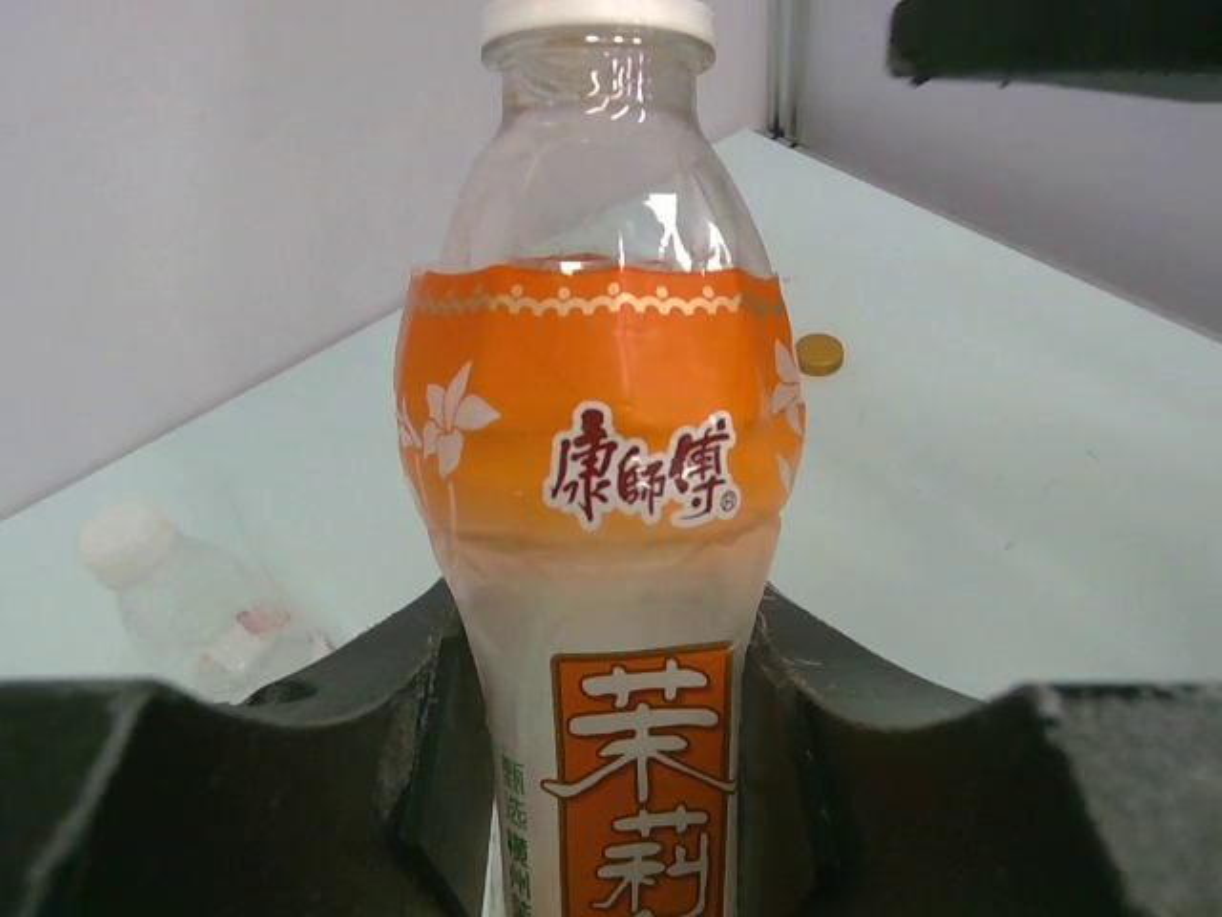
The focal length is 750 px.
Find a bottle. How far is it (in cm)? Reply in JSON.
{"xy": [600, 392], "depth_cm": 8.2}
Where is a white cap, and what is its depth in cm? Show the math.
Pixel: (128, 539)
Edge pixels: (98, 515), (154, 570)
Span in pixels = sqrt((154 - 98)^2 + (570 - 515)^2) = 78 px
Physical span ≈ 3.1 cm
Distance from the camera = focal length * physical span / span in pixels = 750 * 3.1 / 78 = 29.8 cm
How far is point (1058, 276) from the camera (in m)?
0.637
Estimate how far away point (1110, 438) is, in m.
0.523
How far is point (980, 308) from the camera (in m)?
0.623
